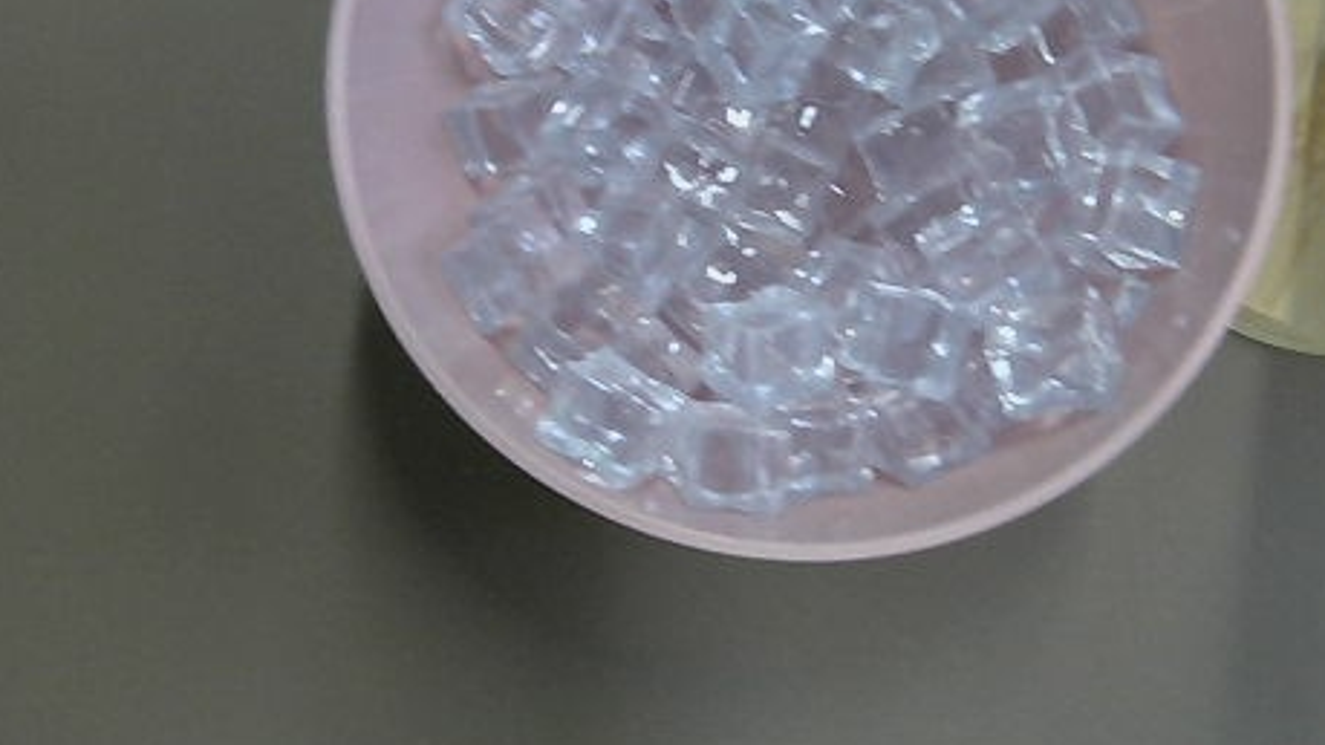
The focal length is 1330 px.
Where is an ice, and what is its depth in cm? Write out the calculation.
Pixel: (607, 417)
Endpoints: (554, 387), (662, 453)
Apparent size = sqrt((662 - 554)^2 + (453 - 387)^2) = 127 px
Physical size: about 2.8 cm
Depth = focal length * physical size / apparent size = 1330 * 2.8 / 127 = 29.3 cm
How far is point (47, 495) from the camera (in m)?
0.362
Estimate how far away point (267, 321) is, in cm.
36.7
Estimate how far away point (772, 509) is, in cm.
29.3
